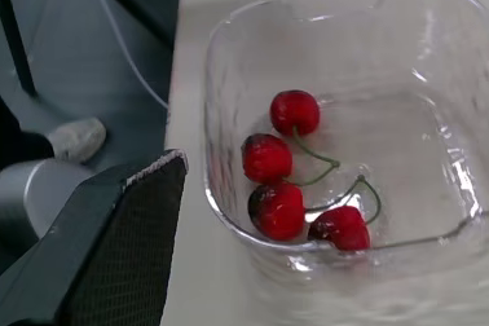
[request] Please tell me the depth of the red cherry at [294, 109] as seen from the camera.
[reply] 30.2 cm
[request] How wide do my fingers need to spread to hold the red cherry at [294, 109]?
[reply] 2.9 cm
